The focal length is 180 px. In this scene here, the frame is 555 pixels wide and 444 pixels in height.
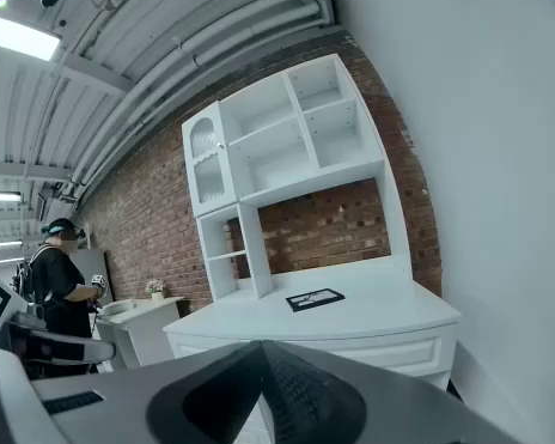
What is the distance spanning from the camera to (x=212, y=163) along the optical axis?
0.973 m

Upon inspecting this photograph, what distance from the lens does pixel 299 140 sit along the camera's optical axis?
41.44 inches

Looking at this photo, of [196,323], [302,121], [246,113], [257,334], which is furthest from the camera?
[246,113]

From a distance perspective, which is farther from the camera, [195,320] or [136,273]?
[136,273]

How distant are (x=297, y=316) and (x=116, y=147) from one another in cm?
250.8

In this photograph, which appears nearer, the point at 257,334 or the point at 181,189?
the point at 257,334

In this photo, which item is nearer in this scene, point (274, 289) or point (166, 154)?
point (274, 289)

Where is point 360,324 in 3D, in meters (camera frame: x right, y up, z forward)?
(0.222, -0.259, 0.400)

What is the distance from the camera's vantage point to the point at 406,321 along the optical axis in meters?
0.355

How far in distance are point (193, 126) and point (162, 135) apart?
2.987ft

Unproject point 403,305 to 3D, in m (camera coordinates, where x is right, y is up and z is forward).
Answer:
(0.379, -0.231, 0.440)

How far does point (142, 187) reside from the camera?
5.367 feet

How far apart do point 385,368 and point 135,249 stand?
225.5 cm

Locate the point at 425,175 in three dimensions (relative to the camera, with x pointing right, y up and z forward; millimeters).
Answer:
(861, 302, 916)

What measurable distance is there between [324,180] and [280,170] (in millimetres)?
336

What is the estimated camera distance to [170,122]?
1.576m

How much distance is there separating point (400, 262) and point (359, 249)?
0.277 meters

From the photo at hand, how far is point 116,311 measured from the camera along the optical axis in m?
1.059

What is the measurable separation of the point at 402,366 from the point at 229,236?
119.2 cm

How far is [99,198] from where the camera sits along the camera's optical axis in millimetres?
2015

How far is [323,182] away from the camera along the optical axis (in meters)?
0.889

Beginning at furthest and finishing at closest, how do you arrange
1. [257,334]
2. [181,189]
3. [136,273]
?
[136,273] > [181,189] > [257,334]

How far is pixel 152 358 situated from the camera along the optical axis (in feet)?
2.896
